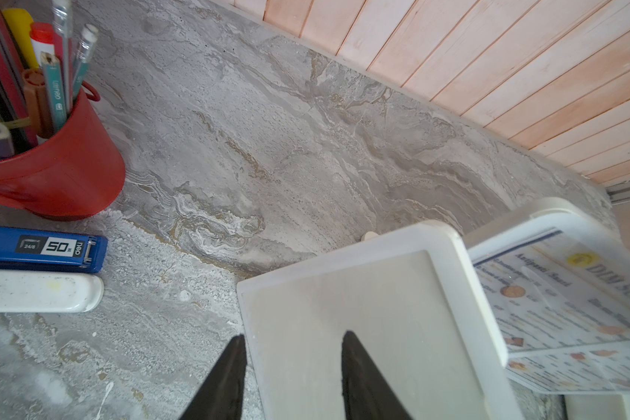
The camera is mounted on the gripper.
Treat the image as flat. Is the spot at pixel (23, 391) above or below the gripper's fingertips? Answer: Below.
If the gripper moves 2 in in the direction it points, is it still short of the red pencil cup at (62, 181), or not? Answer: Yes.
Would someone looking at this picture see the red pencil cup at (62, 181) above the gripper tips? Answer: Yes.
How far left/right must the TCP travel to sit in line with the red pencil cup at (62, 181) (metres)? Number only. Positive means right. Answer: -0.169
